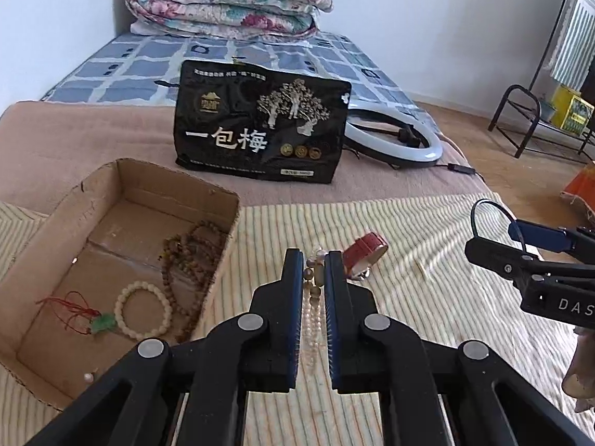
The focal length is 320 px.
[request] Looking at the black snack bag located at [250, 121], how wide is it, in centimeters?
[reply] ~15.2 centimeters
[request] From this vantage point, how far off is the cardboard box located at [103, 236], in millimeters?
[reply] ~295 millimeters
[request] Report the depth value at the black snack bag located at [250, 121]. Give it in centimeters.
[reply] ~42.7 centimeters
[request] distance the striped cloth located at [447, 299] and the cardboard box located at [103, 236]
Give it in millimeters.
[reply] ~404 millimeters
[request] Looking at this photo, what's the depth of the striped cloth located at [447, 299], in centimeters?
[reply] ~34.4 centimeters
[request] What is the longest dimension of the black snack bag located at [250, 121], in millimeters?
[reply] ~232 millimeters
